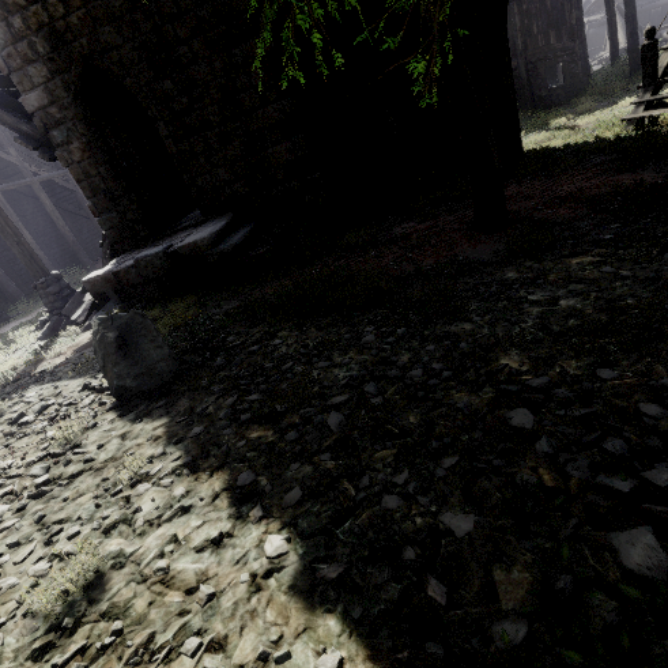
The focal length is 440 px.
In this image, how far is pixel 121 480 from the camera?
11.3 ft

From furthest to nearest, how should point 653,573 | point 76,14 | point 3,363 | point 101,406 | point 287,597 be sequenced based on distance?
point 76,14 > point 3,363 > point 101,406 > point 287,597 > point 653,573

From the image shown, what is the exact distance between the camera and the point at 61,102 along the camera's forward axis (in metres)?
10.7

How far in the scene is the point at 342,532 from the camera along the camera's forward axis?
241 cm

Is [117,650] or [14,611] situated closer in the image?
[117,650]

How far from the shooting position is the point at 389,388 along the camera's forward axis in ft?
11.9

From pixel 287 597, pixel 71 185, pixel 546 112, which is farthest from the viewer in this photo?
pixel 71 185

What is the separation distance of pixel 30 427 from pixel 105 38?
29.4 feet

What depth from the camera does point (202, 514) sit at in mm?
2897

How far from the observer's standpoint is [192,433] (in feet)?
12.8

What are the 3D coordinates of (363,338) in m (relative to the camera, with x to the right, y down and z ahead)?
(0.33, 0.06, 4.61)

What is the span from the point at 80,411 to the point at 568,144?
13064mm

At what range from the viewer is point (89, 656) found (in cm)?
218

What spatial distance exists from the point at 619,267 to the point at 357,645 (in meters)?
4.29

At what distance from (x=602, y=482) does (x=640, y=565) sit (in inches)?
16.7

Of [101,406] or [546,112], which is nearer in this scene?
[101,406]

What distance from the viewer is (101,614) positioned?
2396 mm

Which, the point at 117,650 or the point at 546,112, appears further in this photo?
the point at 546,112

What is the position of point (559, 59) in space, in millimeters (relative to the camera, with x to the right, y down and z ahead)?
(10553, -12700, 20455)

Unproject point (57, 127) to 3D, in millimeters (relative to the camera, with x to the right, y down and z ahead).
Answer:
(-6603, -4925, 11005)

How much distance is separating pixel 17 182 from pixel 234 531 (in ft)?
83.9

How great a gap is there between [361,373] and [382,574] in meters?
2.03

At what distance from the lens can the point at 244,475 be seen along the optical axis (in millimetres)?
3096
